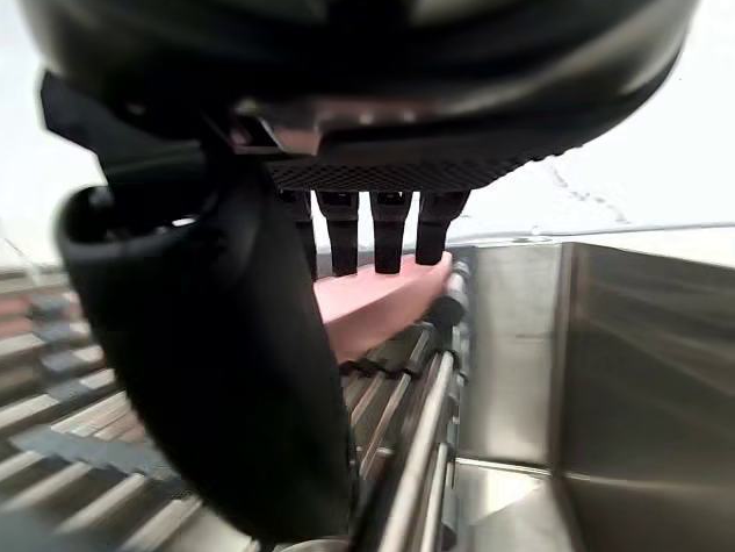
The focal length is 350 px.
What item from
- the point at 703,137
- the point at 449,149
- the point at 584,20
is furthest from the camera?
the point at 703,137

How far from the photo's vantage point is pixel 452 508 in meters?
0.107

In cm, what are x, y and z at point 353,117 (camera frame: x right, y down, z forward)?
(-0.2, -2.4, 5.4)

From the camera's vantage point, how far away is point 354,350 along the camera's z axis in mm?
134

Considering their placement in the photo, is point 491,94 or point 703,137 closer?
point 491,94

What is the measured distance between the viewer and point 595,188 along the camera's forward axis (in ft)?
1.207

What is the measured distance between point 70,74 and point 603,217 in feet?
1.424

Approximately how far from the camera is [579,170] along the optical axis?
36.9 cm

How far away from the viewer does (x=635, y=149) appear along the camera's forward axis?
1.156 feet

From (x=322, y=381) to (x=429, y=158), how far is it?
0.154 feet

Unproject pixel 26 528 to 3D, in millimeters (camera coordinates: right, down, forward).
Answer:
(-109, 81, 108)

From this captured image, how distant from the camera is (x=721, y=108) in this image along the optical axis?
32.8cm

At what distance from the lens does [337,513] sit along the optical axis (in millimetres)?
81

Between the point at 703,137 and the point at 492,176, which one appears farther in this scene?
the point at 703,137

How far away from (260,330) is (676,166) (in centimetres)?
45.0

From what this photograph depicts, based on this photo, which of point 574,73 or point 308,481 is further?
point 308,481

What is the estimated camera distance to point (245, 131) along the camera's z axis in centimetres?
5.4

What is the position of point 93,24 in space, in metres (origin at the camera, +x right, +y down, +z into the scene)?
(-0.033, -0.030, 0.042)

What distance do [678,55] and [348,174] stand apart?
0.056 m

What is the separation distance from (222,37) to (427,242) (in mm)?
107

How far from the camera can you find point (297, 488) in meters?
0.070

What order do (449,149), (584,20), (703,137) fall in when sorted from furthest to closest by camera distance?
(703,137) > (449,149) > (584,20)

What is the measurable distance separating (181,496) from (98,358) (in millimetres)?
121
